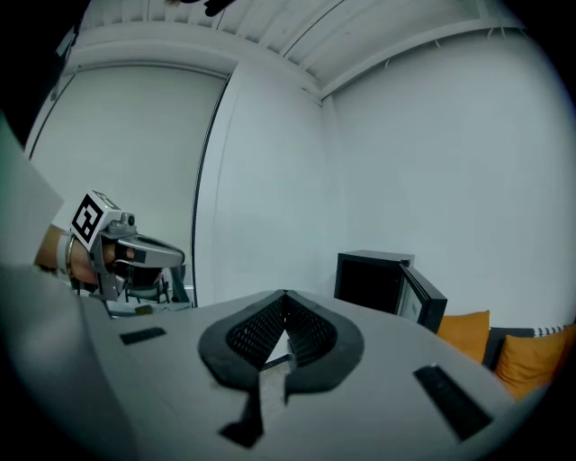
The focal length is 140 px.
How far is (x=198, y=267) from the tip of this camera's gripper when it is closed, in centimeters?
72.2

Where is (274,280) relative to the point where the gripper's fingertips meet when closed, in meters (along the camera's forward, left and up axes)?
(0.805, 0.082, -0.328)

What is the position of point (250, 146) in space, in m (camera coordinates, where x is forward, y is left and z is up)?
(0.825, 0.250, 0.538)

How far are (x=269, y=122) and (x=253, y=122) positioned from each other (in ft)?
0.472

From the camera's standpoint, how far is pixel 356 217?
1035 millimetres

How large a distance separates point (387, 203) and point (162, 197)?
5.057 ft

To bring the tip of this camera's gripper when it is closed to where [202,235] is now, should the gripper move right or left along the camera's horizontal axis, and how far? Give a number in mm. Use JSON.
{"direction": "left", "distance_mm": 446}

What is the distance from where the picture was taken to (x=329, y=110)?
3.967ft

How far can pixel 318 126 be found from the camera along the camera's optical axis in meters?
1.237

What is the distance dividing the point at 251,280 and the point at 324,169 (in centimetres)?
115.0

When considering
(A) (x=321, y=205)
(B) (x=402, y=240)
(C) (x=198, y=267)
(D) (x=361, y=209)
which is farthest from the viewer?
(A) (x=321, y=205)

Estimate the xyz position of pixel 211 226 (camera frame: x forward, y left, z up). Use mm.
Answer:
(679, 414, -2)

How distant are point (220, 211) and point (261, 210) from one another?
9.99 inches

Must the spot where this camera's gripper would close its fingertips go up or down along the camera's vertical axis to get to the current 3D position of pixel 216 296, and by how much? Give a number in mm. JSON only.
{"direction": "down", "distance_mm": 355}

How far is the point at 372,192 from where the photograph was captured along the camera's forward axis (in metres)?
0.936

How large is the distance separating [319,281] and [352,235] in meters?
0.502

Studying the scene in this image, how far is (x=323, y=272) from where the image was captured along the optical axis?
46.84 inches

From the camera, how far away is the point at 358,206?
102.7cm

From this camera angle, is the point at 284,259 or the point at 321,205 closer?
the point at 284,259

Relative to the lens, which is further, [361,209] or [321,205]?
[321,205]

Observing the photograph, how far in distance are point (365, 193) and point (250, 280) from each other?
41.77 inches

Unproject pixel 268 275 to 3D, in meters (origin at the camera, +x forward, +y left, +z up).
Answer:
(0.886, 0.129, -0.332)

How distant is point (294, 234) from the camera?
3.350 ft

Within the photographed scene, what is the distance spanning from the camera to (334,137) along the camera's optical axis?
117.9 centimetres

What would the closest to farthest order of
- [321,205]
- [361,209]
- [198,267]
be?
[198,267] → [361,209] → [321,205]

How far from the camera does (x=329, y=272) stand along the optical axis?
3.725ft

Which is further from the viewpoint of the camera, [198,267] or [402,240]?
[402,240]
